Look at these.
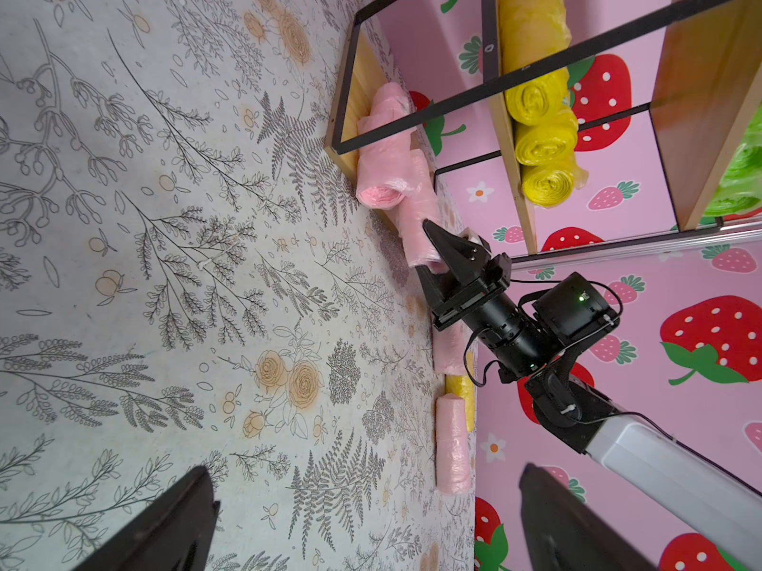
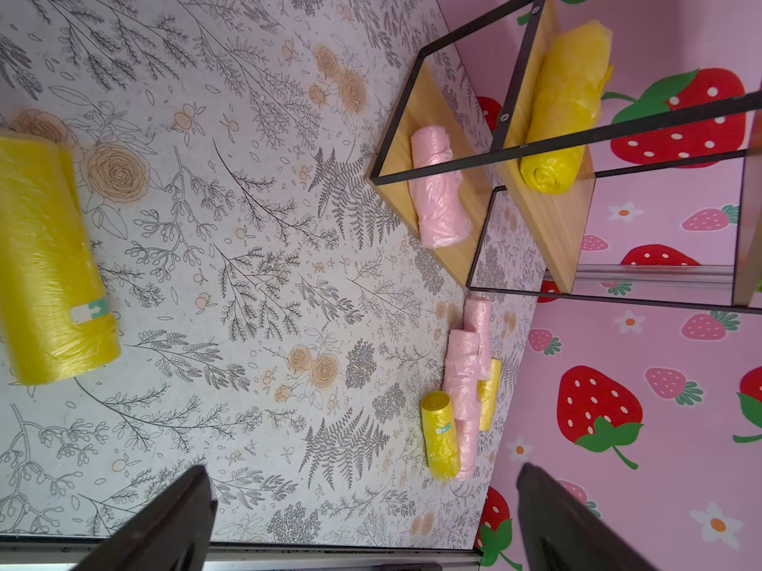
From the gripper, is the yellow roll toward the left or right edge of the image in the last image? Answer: left
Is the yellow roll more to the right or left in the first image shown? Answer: right
